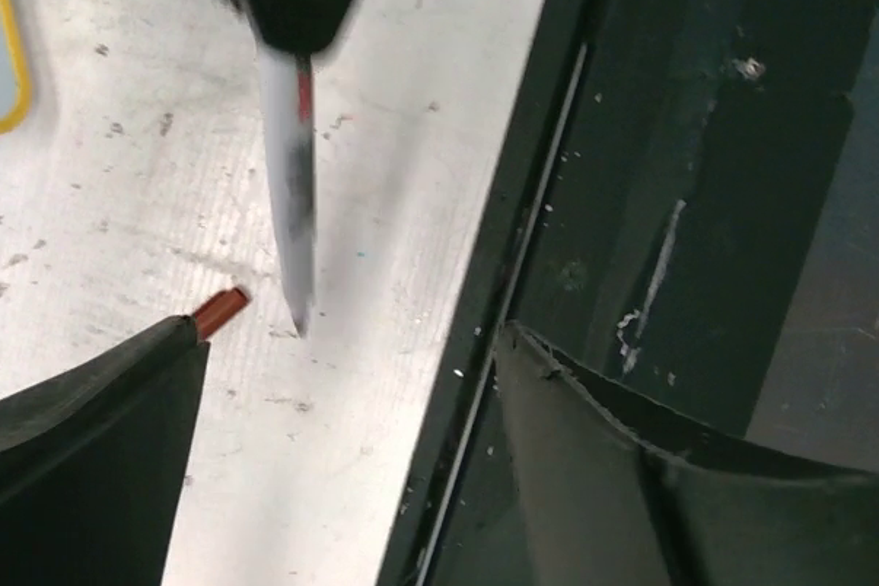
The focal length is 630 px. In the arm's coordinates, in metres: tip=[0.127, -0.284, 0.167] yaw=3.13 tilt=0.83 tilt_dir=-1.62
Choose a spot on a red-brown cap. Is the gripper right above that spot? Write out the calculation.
Red-brown cap: at (220, 312)
Going straight down, the gripper lands at: (346, 277)
Gap right in the image ≈ -0.060 m
Gap up in the image ≈ -0.017 m
Image right, in the arm's axes = (cos(yaw), sin(yaw)) = (cos(3.13), sin(3.13)) = (-1.000, 0.012)
Image up, in the arm's axes = (-sin(yaw), cos(yaw)) = (-0.012, -1.000)
Move = gap right × image right + gap up × image up = -0.060 × (-1.000, 0.012) + (-0.017) × (-0.012, -1.000) = (0.060, 0.016) m
Goal = tip + move = (0.127, -0.284) + (0.060, 0.016) = (0.187, -0.268) m
Distance to move = √(0.060² + 0.016²) = 0.062 m
Lined up (within 0.02 m)? 0.062 ≥ 0.02, so no
